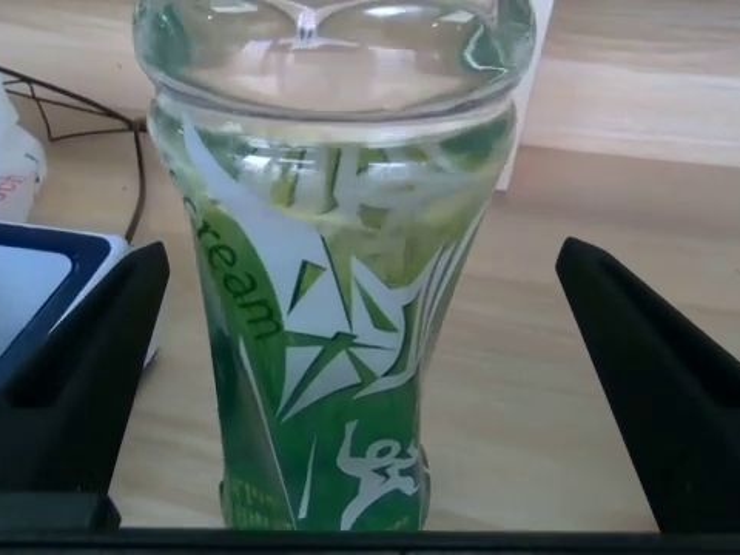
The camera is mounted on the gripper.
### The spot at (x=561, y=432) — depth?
approximately 220 mm

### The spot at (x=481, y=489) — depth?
approximately 196 mm

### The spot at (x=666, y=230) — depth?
approximately 360 mm

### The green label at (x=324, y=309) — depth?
approximately 83 mm

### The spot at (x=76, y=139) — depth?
approximately 454 mm

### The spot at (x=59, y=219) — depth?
approximately 343 mm

